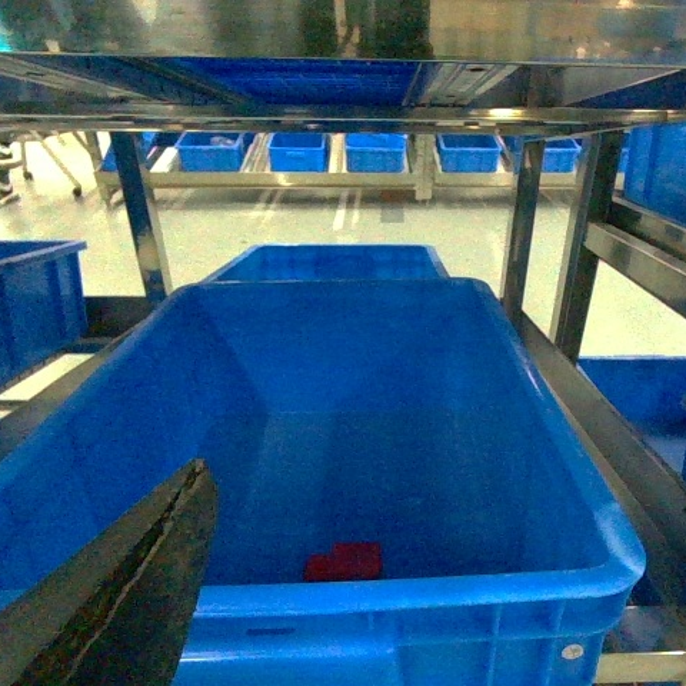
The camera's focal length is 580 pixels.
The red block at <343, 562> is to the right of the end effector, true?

no

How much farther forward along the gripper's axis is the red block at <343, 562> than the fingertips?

approximately 221mm

